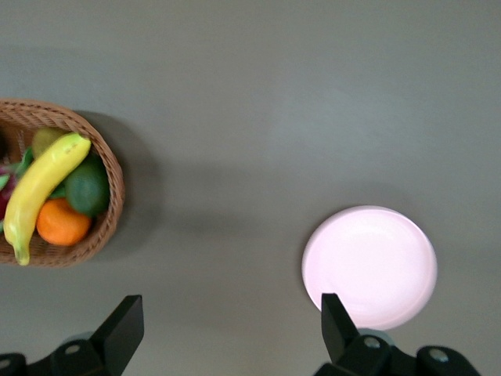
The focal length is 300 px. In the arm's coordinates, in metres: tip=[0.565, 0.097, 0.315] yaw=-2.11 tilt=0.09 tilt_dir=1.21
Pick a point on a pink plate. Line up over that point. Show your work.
Pink plate: at (368, 254)
Spot straight below the gripper: (262, 199)
Gap right in the picture ≈ 0.167 m
Gap up in the picture ≈ -0.089 m
Picture right, in the arm's axes = (cos(yaw), sin(yaw)) = (cos(-2.11), sin(-2.11)) = (-0.513, -0.858)
Picture up, in the arm's axes = (-sin(yaw), cos(yaw)) = (0.858, -0.513)
Move = gap right × picture right + gap up × picture up = 0.167 × (-0.513, -0.858) + (-0.089) × (0.858, -0.513) = (-0.162, -0.098) m
Target = tip + move = (0.565, 0.097) + (-0.162, -0.098) = (0.403, -0.001) m
Length of the move = √((-0.162)² + (-0.098)²) = 0.189 m
Already lined up (within 0.02 m)? 0.189 ≥ 0.02, so no
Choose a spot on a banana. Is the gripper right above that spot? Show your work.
Banana: at (68, 150)
Spot straight below the gripper: (262, 199)
Gap right in the picture ≈ -0.254 m
Gap up in the picture ≈ 0.082 m
Picture right, in the arm's axes = (cos(yaw), sin(yaw)) = (cos(-2.11), sin(-2.11)) = (-0.513, -0.858)
Picture up, in the arm's axes = (-sin(yaw), cos(yaw)) = (0.858, -0.513)
Move = gap right × picture right + gap up × picture up = -0.254 × (-0.513, -0.858) + 0.082 × (0.858, -0.513) = (0.201, 0.176) m
Target = tip + move = (0.565, 0.097) + (0.201, 0.176) = (0.766, 0.273) m
Length of the move = √(0.201² + 0.176²) = 0.267 m
Lined up (within 0.02 m)? 0.267 ≥ 0.02, so no
